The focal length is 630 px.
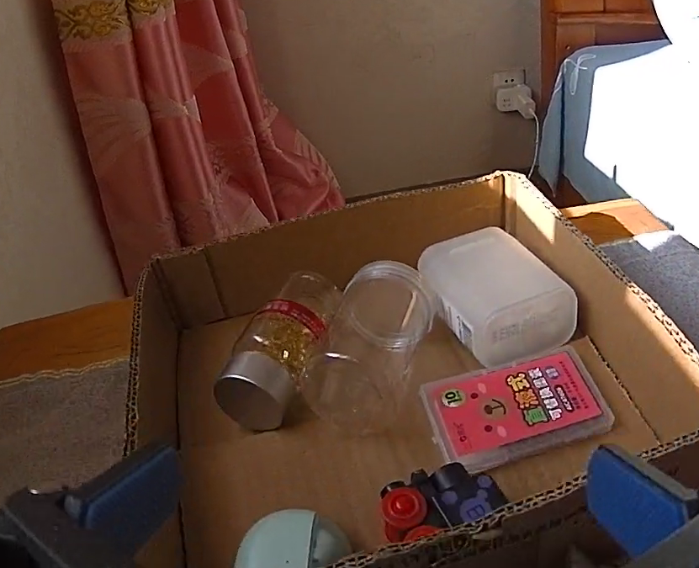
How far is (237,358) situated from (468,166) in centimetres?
136.0

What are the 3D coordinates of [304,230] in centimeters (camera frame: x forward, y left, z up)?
(40.4, 2.9, 3.5)

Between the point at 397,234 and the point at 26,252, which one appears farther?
the point at 26,252

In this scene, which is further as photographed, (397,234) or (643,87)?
(643,87)

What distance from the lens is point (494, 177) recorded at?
417mm

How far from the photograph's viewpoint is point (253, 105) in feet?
3.58

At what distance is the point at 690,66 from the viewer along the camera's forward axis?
109.3cm

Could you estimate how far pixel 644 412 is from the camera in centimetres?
29.7

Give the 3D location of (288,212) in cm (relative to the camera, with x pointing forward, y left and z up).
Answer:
(124.7, 12.1, 14.3)

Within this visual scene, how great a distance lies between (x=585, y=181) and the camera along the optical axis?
124.7cm

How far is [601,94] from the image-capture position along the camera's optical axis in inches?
44.51

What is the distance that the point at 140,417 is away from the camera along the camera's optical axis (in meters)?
0.28

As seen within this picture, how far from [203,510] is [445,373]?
155 millimetres

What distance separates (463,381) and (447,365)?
0.122 ft

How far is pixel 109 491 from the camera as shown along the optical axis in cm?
10.4

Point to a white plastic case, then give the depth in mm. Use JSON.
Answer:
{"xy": [497, 295], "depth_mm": 337}

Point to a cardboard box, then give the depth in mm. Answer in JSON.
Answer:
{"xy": [664, 330], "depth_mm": 269}

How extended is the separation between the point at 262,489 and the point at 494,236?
0.20 metres

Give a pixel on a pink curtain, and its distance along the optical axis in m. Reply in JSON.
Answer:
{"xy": [156, 13], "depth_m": 0.743}

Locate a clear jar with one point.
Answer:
(371, 346)

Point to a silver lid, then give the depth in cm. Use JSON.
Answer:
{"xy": [252, 395], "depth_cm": 31.6}

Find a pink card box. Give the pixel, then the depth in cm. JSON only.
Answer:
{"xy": [514, 405], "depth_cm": 30.6}

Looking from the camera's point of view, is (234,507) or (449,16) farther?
(449,16)
